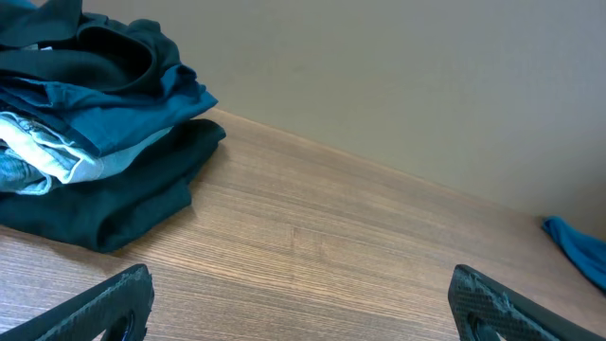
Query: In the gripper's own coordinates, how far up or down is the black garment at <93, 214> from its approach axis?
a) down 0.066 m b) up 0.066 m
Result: a
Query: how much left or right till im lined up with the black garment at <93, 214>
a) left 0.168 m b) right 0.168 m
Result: a
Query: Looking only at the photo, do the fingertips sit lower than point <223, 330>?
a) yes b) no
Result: b
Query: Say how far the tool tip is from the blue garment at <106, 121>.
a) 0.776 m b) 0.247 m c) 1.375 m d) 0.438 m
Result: b
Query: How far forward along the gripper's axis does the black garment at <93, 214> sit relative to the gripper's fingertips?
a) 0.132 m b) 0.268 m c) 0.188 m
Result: a
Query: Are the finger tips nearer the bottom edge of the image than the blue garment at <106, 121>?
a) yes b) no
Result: a
